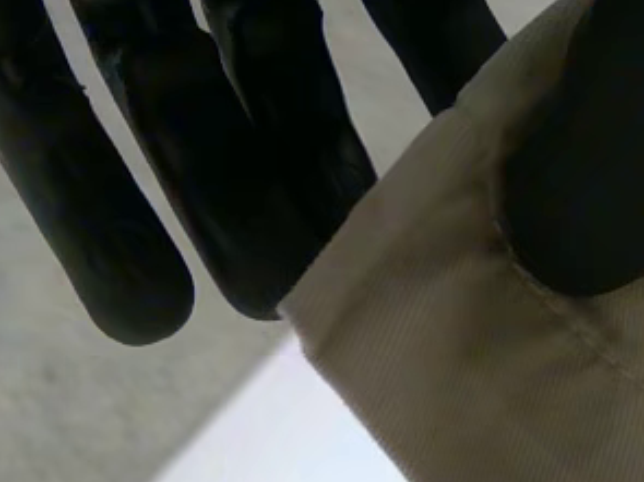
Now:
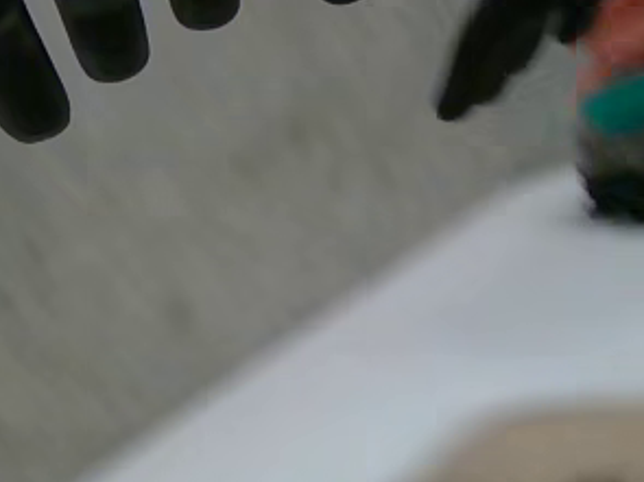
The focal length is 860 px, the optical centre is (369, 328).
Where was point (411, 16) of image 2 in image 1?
out of view
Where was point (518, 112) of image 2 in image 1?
out of view
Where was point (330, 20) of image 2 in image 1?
out of view
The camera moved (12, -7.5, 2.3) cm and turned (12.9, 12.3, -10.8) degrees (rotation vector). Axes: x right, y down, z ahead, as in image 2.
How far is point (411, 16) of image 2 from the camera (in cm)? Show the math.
In image 1: out of view, so can't triangulate
Depth ≈ 86.1 cm
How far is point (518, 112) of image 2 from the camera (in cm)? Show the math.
In image 1: out of view, so can't triangulate
Depth ≈ 95.8 cm
